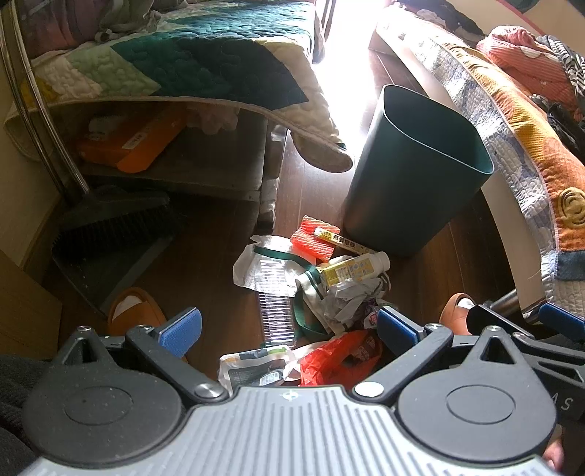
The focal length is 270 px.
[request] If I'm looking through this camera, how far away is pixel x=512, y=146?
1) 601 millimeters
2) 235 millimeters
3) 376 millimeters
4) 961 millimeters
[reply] 3)
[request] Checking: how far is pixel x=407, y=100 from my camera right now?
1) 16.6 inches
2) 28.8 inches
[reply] 1)
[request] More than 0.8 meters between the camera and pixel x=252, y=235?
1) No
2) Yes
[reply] 1)
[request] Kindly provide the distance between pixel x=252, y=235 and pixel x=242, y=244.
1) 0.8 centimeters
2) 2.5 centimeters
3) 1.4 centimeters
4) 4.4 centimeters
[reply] 2)
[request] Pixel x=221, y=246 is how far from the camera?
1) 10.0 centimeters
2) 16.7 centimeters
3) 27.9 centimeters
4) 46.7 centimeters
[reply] 4)
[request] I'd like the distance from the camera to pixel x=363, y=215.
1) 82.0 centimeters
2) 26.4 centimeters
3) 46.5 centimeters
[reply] 3)
